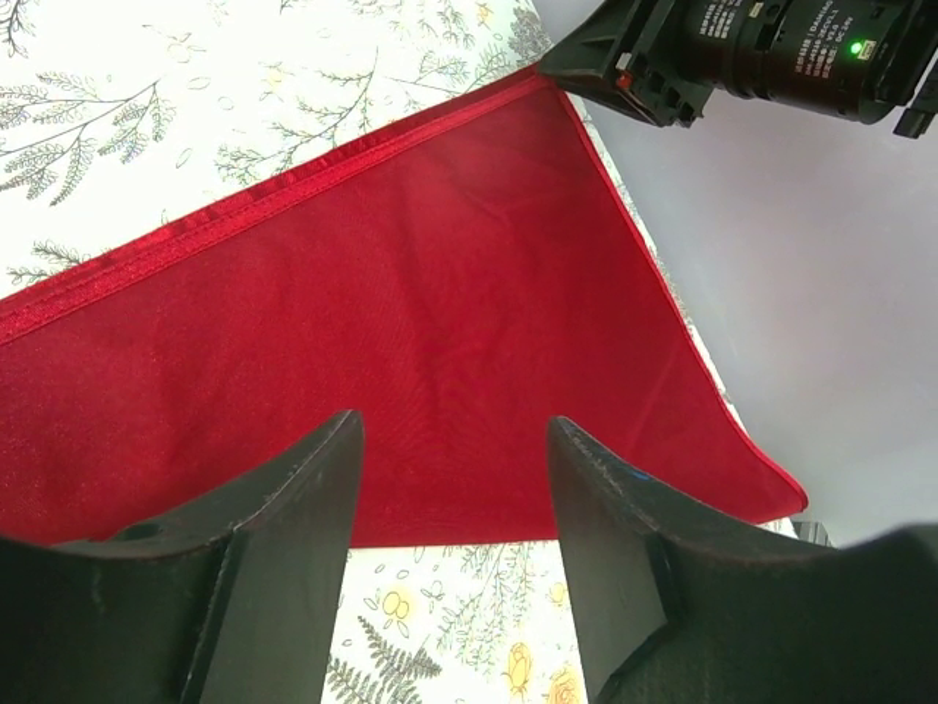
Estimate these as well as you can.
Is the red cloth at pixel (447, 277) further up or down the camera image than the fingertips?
Up

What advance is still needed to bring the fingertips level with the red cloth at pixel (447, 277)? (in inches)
~5.3 inches

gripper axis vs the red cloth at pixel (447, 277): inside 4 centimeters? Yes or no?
No

